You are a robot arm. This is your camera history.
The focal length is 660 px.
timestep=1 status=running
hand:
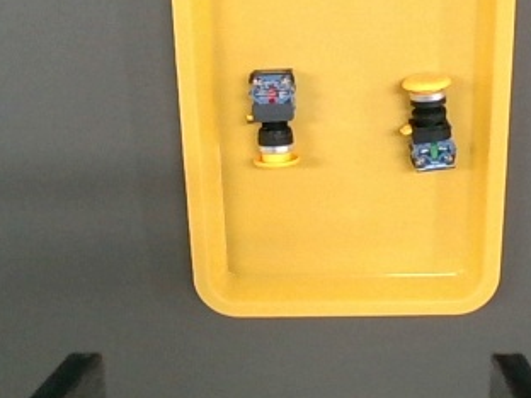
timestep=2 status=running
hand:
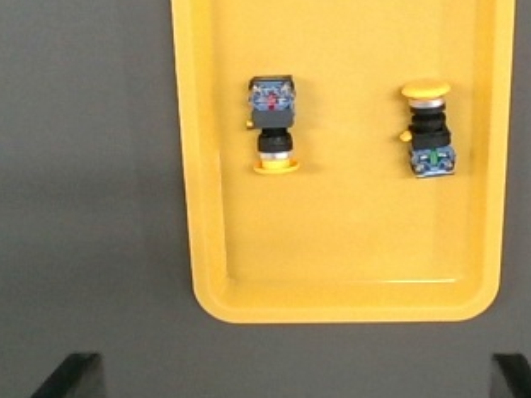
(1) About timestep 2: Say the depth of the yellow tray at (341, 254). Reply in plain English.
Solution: The image puts the yellow tray at (341, 254) at a depth of 23.3 inches.
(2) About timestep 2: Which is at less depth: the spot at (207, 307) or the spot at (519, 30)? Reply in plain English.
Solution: Looking at the spot at (207, 307) and the spot at (519, 30), the camera sits closer to the spot at (519, 30).
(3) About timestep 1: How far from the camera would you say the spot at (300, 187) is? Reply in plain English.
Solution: The spot at (300, 187) sits 22.7 inches from the camera.
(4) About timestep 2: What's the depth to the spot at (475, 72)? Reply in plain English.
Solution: In camera coordinates, the spot at (475, 72) has a depth of 20.6 inches.
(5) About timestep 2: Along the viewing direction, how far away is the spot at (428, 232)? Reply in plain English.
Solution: From where the picture was taken, the spot at (428, 232) is about 22.6 inches away.
